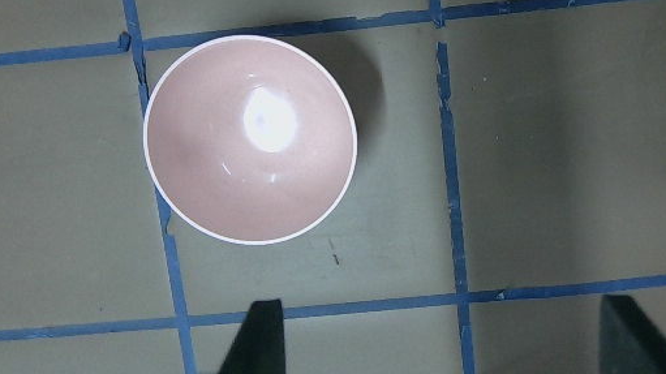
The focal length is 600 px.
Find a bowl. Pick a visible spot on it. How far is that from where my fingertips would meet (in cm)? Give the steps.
Where the fingertips would meet: pixel (438, 321), depth ≈ 16.0 cm
Bowl: pixel (250, 129), depth ≈ 48.1 cm
Forward = object depth - fingertip depth = 48.1 - 16.0 = 32.1 cm
Right of the fingertips ≈ -12.6 cm
Down from the fingertips ≈ -3.6 cm
Distance = sqrt(forward^2 + right^2 + down^2) = sqrt(32.1^2 + (-12.6)^2 + (-3.6)^2) = 34.7 cm
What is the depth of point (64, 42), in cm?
47.9
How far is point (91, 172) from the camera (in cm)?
49.6
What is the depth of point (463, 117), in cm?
48.2
